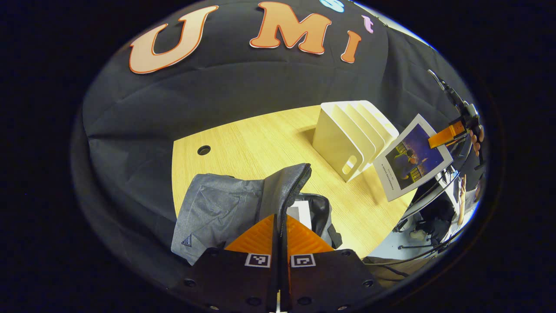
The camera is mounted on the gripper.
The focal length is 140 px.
**depth from camera for the grey schoolbag at pixel [217, 208]**
About 34.8 centimeters

**Compute the depth of the surface at [257, 253] in camera coordinates.**
About 6.9 centimeters

**Need to know the nearer one: the surface at [219, 80] or the surface at [369, 225].**
The surface at [369, 225]

**What depth would a depth sensor at the camera report for the wooden table at pixel [260, 143]?**
About 58.0 centimeters

**For the log: distance between the grey schoolbag at pixel [217, 208] and the wooden table at pixel [260, 143]?**
About 34.6 centimeters

**For this image, determine the depth of the surface at [319, 248].**
About 7.4 centimeters

**The surface at [352, 150] is how far from the camera?**
About 37.8 centimeters

